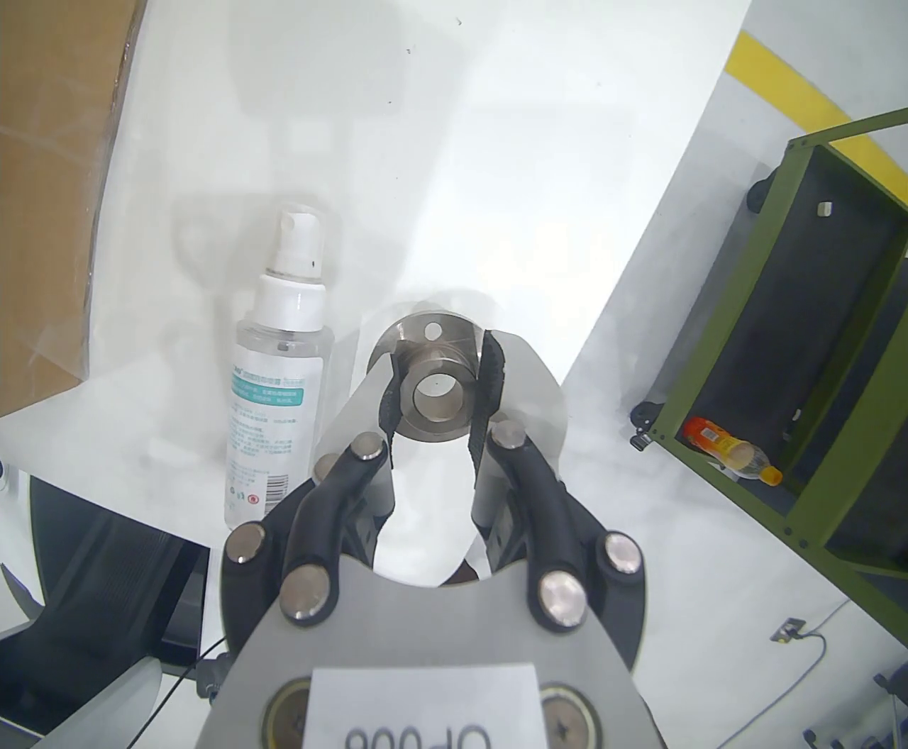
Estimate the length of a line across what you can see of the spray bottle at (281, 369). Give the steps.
True span ~ 3.4 cm
Opposite edges: (234, 361), (322, 376)
Apparent span = sqrt((322 - 234)**2 + (376 - 361)**2) = 89 px
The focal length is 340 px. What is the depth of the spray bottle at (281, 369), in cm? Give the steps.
Distance from the camera = focal length * true span / apparent span = 340 * 3.4 / 89 = 13.0 cm
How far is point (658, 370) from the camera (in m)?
0.786
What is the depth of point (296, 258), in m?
0.130
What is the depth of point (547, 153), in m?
0.140
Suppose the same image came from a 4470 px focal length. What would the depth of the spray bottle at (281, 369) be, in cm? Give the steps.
Distance from the camera = focal length * true span / apparent span = 4470 * 3.4 / 89 = 170.8 cm
